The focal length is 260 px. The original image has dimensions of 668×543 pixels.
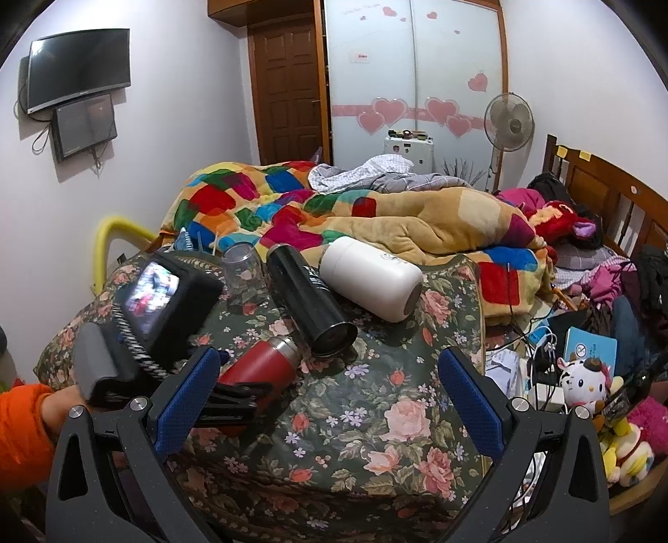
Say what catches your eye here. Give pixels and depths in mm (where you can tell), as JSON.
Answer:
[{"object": "patchwork blanket", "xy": [335, 213], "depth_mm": 848}, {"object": "red cup", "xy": [259, 368], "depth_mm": 249}, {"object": "black flask", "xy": [311, 301], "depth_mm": 319}, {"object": "clear glass", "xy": [242, 272]}, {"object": "white flask", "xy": [372, 278], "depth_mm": 329}]

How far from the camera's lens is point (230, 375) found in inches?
9.58

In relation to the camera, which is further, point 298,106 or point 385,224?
point 298,106

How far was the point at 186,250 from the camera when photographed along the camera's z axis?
694mm

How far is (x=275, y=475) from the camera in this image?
0.202m

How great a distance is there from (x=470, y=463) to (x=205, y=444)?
305 millimetres

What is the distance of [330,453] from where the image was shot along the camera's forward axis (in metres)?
0.222

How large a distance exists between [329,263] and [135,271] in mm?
681

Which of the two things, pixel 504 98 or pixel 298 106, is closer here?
pixel 504 98

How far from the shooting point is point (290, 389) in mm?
286

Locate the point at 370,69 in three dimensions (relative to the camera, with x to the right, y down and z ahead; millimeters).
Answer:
(310, -1626, 1613)

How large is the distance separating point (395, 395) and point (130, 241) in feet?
5.515

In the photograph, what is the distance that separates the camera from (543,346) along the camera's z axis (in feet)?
1.368

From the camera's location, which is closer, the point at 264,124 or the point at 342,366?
the point at 342,366

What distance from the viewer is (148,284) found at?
0.486 feet

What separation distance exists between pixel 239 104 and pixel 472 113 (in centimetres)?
234.4

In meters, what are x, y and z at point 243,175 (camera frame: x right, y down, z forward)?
(-0.377, -0.403, 0.989)

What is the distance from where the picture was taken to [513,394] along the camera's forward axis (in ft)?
1.287
